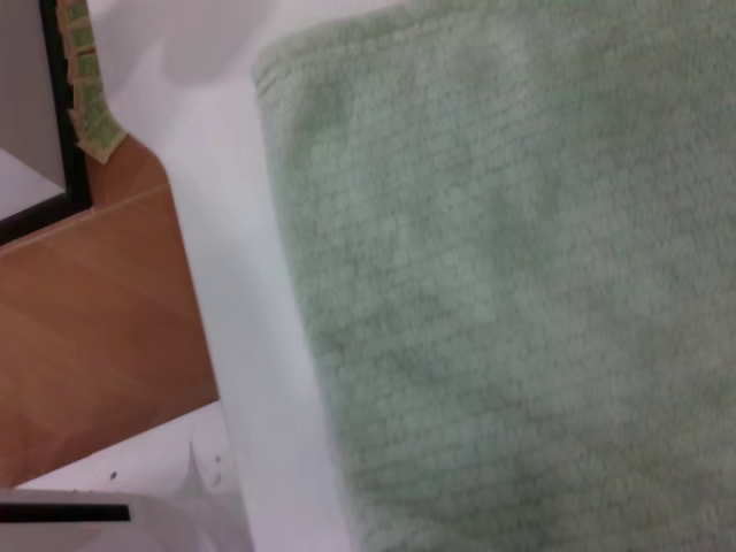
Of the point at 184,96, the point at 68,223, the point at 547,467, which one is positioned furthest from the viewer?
the point at 68,223

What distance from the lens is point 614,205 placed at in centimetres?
29.0

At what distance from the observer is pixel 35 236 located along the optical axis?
3.200ft

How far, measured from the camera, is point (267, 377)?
0.311m

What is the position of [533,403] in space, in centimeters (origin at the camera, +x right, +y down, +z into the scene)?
(6.2, 5.0, 27.6)

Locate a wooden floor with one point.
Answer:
(91, 334)

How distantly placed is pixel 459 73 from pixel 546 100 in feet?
0.140

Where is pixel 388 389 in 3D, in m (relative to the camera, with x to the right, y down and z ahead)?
(0.005, 0.047, 0.292)

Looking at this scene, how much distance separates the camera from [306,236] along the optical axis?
322 mm

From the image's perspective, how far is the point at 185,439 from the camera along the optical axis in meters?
0.559

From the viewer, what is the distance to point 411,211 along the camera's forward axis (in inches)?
12.23

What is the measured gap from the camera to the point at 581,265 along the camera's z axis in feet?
0.942

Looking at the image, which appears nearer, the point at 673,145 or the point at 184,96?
the point at 673,145

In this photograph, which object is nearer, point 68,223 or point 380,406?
point 380,406

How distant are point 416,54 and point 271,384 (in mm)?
167

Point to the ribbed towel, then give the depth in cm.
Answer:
(519,288), 29.0 cm

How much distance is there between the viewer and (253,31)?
1.218ft

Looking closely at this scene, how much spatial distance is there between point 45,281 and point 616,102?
863 mm

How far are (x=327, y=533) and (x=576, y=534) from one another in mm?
98
